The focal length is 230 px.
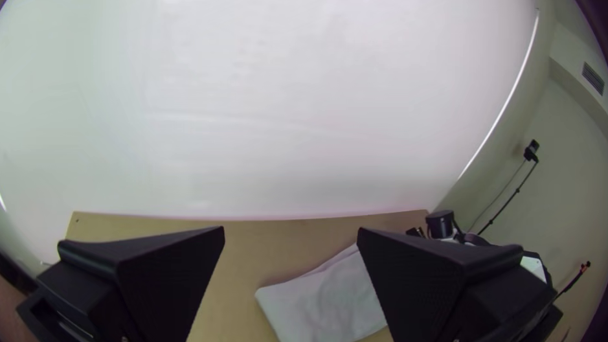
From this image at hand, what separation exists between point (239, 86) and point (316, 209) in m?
0.41

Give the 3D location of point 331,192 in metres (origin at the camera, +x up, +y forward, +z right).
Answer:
(-0.058, 0.600, 0.075)

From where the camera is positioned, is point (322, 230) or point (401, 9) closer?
point (401, 9)

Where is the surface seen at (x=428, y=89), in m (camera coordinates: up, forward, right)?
(0.207, 0.479, 0.318)

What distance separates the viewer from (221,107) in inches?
13.61

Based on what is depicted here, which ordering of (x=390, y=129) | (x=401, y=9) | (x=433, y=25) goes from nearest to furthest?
(x=401, y=9) → (x=433, y=25) → (x=390, y=129)

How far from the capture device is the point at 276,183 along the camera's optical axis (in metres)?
0.51

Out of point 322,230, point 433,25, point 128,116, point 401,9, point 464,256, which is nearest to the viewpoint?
point 464,256

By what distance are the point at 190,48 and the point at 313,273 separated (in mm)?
498

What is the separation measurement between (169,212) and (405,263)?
0.51m

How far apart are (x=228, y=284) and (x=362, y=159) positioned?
0.43m

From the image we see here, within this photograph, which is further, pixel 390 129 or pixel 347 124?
pixel 390 129

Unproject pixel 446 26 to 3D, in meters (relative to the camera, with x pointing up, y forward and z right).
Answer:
(0.336, 0.357, 0.336)

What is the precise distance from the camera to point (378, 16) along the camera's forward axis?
0.32 meters

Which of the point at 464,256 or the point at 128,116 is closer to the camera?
the point at 464,256

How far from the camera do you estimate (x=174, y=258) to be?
0.06 m

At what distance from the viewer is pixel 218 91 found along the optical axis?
0.33m

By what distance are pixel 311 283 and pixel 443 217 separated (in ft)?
1.12

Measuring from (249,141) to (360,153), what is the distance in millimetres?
275

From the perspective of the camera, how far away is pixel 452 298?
42mm

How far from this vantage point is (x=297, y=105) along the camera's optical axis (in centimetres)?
39.8

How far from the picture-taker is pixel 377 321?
409 mm

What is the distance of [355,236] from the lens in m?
0.61
